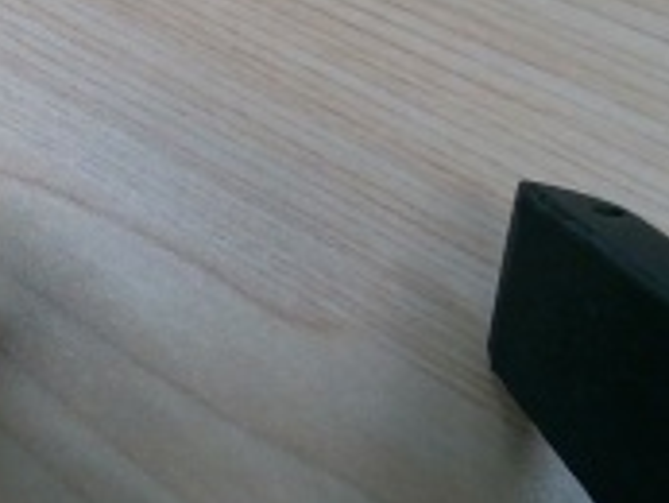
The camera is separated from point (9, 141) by 11 cm.
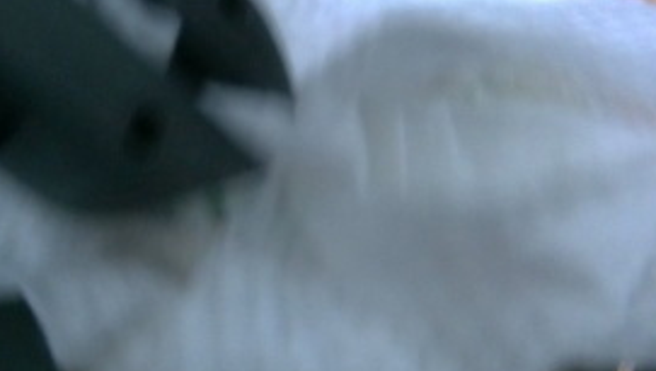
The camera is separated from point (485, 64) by 7 cm.
